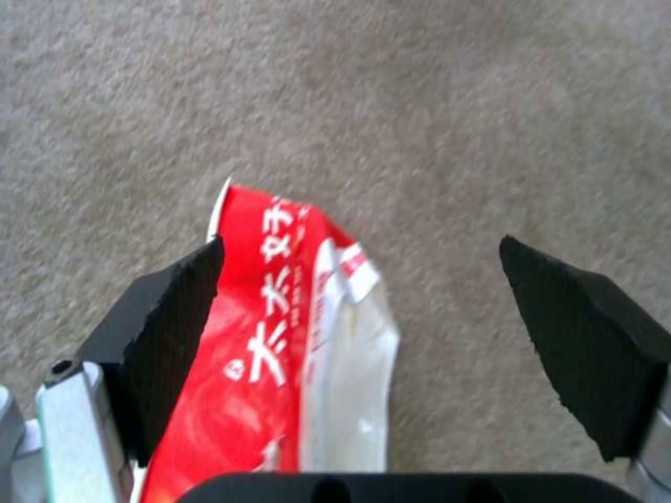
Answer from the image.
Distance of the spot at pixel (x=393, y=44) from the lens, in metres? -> 0.282 metres
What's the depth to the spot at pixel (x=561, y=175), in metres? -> 0.239 metres
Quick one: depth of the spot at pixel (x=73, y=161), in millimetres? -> 231 millimetres
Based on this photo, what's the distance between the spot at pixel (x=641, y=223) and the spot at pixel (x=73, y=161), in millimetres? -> 386 millimetres
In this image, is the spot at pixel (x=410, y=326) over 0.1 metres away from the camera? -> yes
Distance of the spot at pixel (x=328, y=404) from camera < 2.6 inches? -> no
